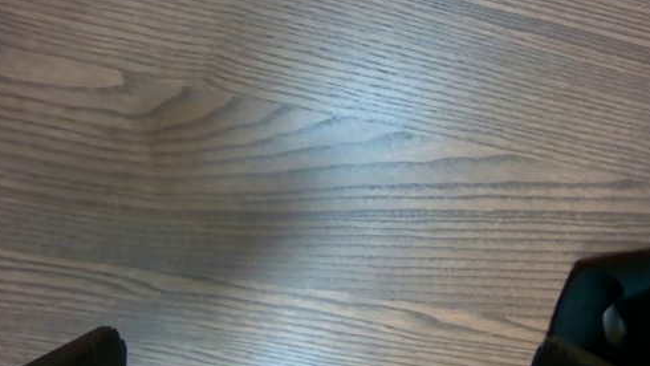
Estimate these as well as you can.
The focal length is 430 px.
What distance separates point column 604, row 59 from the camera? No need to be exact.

30cm.

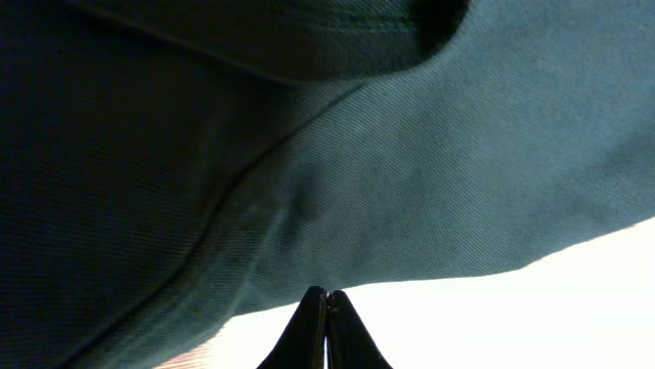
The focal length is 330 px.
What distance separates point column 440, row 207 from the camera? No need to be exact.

12cm.

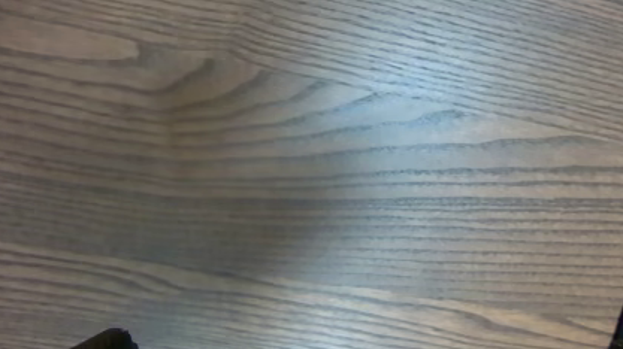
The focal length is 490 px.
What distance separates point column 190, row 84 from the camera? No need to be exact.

28cm.

